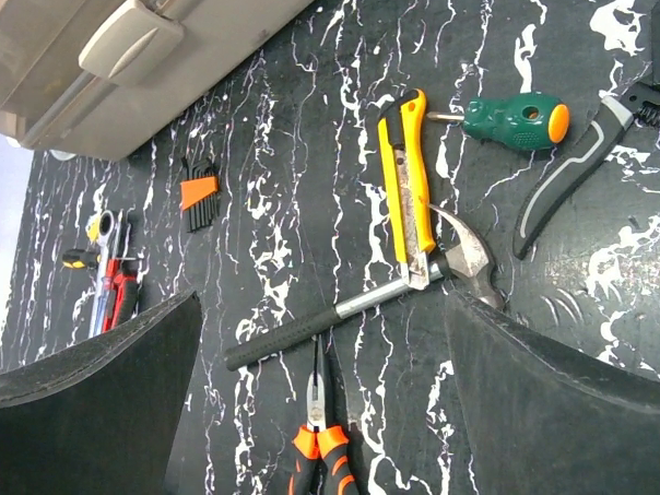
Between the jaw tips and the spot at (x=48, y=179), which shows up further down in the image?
the jaw tips
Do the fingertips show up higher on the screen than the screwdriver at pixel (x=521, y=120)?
no
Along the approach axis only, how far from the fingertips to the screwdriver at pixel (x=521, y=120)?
143 millimeters
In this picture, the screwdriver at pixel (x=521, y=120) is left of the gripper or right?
right
